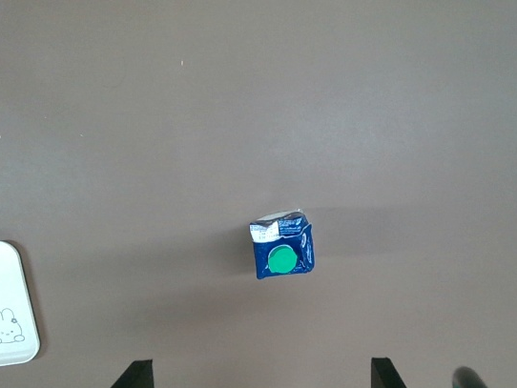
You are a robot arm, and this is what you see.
<question>Am I, at my fingertips, closer than 20 inches to the green cap at pixel x=281, y=259? True or false?</question>
<answer>True.</answer>
